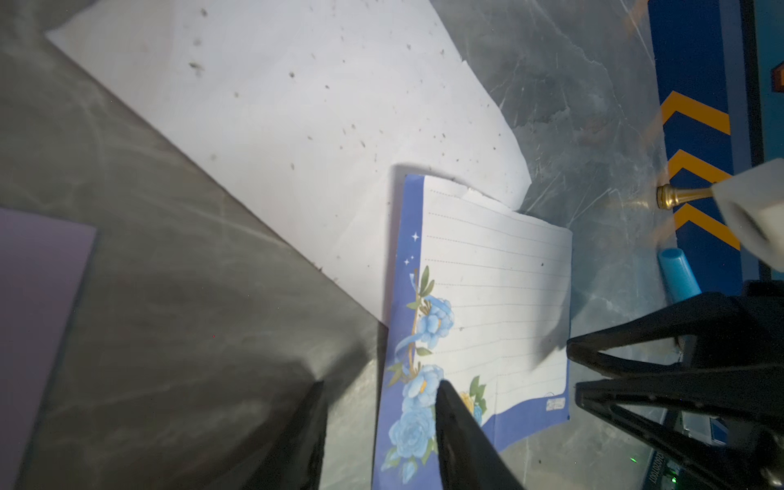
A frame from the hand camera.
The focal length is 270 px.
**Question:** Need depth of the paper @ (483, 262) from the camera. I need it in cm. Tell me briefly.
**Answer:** Somewhere near 14.8 cm.

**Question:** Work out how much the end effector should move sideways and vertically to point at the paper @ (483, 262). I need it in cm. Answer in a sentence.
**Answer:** Move 5.4 cm to the right and 1.1 cm up.

